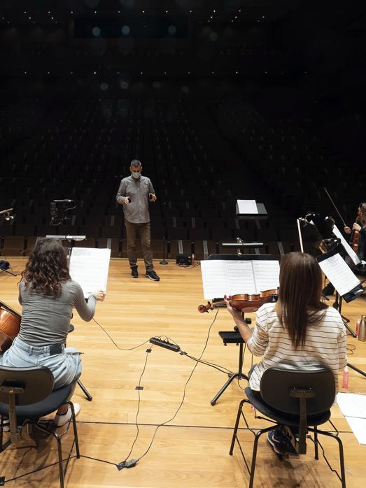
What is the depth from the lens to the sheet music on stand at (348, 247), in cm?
467.6
